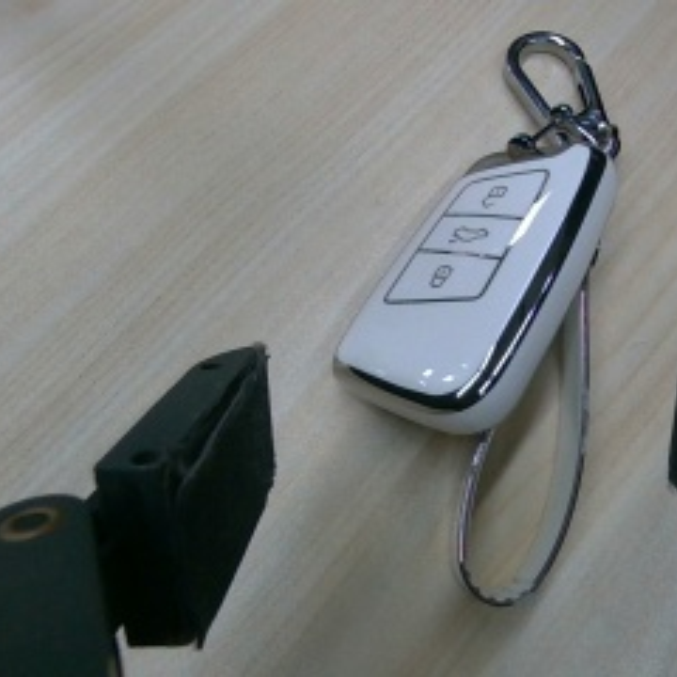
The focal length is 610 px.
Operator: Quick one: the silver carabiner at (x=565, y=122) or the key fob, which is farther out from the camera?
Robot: The silver carabiner.
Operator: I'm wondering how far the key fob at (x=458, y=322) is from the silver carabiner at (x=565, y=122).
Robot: 6.7 cm.
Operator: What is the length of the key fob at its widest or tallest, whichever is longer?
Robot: 6.2 cm.
